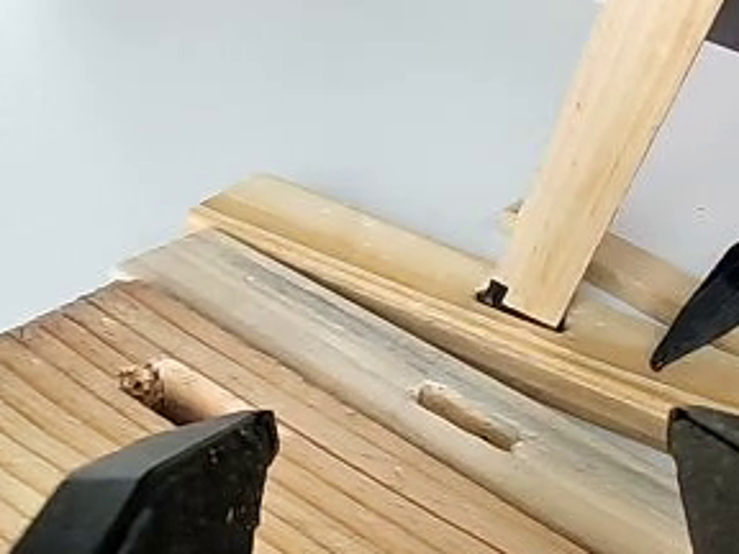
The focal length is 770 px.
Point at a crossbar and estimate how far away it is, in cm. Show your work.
Position in the image: (622, 101)
Endpoints: (574, 78), (665, 119)
Size in the image = sqrt((665 - 574)^2 + (119 - 78)^2) = 100 px
Actual size ≈ 2.7 cm
Distance = focal length * actual size / size in the image = 770 * 2.7 / 100 = 20.8 cm
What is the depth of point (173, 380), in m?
0.197
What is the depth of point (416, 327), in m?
0.243
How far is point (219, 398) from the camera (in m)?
0.194
